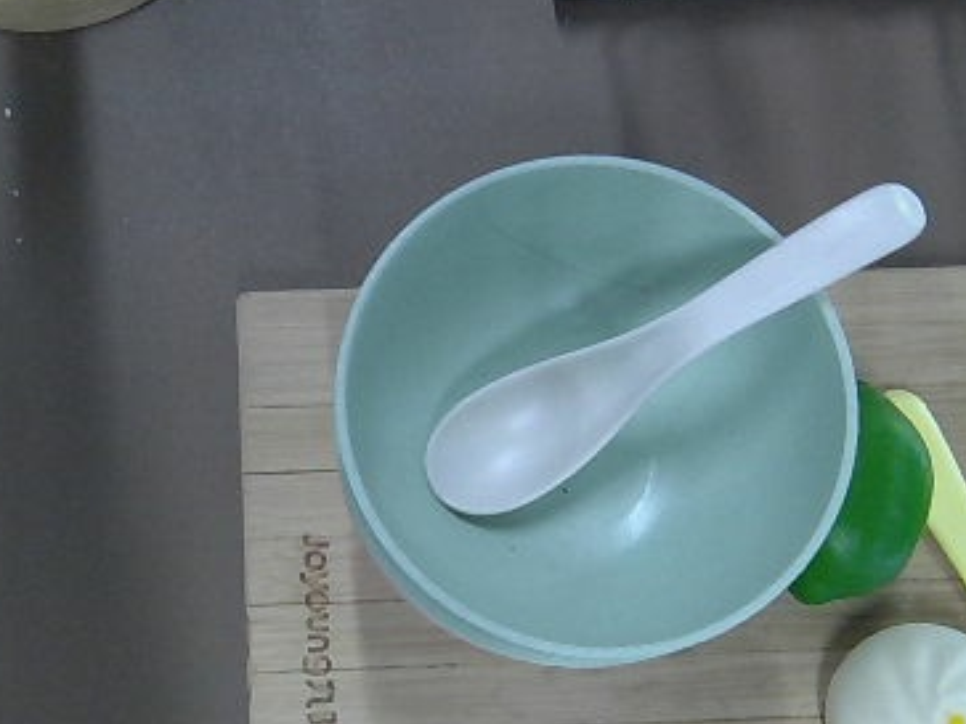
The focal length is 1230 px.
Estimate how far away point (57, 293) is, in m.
0.431
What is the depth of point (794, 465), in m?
0.331
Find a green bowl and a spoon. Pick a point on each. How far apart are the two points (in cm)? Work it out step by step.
Green bowl: at (707, 507), depth: about 35.2 cm
Spoon: at (529, 428), depth: about 35.4 cm
Gap in the image plane: about 5.6 cm
Depth gap = 35.4 - 35.2 = 0.2 cm
Distance = sqrt(gap in the image plane^2 + depth gap^2) = sqrt(5.6^2 + 0.2^2) = 5.6 cm
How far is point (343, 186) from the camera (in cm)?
43.9
